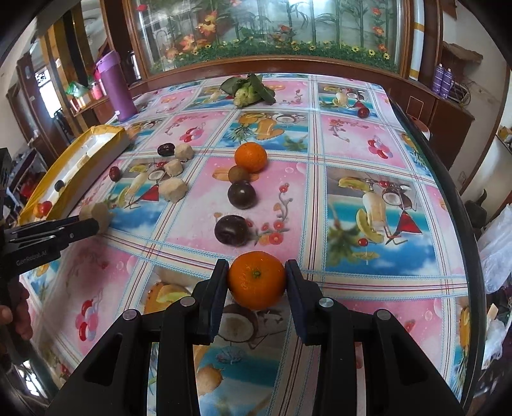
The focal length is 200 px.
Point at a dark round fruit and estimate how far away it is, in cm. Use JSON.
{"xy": [232, 230], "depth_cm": 15.2}
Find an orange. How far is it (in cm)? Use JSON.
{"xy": [256, 277], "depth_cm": 10.0}
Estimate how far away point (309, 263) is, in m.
0.148
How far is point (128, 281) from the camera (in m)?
0.148
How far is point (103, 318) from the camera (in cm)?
12.3
